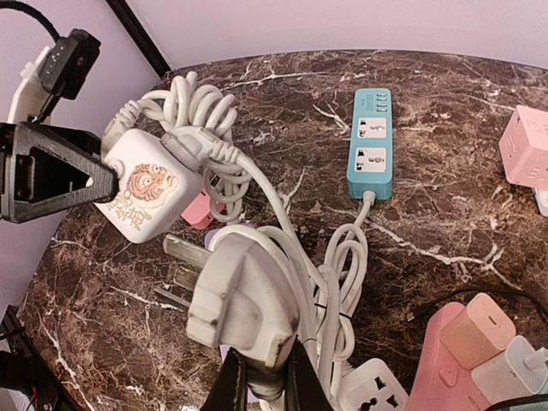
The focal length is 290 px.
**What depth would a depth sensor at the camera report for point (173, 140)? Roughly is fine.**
19 centimeters

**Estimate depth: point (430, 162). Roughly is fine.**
30 centimeters

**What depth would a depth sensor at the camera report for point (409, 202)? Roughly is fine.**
29 centimeters

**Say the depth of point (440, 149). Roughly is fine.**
31 centimeters

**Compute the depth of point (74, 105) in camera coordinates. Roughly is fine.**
55 centimeters

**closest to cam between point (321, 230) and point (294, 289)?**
point (294, 289)

